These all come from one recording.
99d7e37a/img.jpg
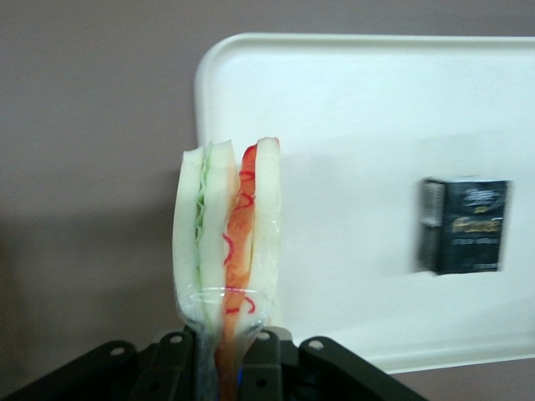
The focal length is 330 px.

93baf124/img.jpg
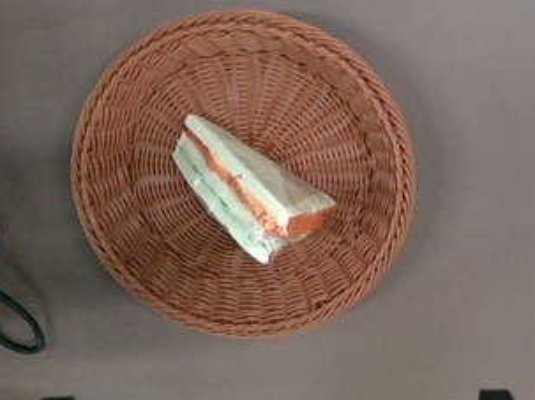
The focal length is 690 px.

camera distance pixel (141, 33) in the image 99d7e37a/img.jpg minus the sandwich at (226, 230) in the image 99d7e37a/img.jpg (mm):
93
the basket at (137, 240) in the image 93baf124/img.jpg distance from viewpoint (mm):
655
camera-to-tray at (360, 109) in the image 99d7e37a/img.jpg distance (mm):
244
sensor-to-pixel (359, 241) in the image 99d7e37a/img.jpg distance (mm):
262
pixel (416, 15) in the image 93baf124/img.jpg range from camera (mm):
590
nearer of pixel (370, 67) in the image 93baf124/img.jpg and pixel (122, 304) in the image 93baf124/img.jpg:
pixel (370, 67) in the image 93baf124/img.jpg
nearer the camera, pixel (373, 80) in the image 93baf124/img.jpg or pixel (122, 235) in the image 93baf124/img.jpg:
pixel (373, 80) in the image 93baf124/img.jpg
